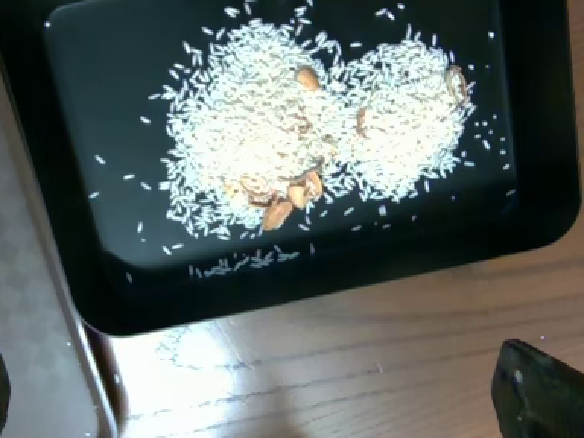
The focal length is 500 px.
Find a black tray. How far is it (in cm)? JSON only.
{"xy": [98, 12], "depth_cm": 26.5}
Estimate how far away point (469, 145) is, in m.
0.288
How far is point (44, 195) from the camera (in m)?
0.258
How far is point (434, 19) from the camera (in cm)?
27.3
